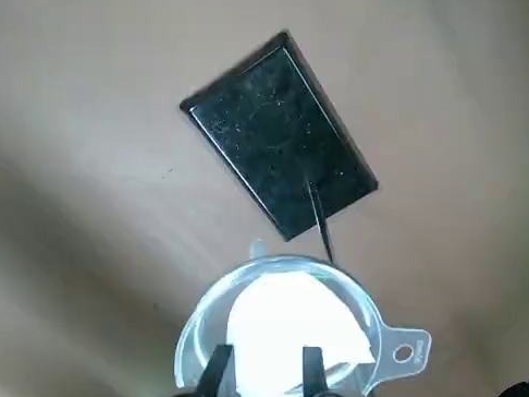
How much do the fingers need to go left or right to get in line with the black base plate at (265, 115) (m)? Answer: 0.024 to the left
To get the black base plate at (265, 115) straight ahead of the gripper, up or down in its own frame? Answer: up
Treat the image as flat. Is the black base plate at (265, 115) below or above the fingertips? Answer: above
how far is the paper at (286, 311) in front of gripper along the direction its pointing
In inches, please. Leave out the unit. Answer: 0.5
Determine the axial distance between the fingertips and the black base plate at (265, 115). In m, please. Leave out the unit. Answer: 0.309
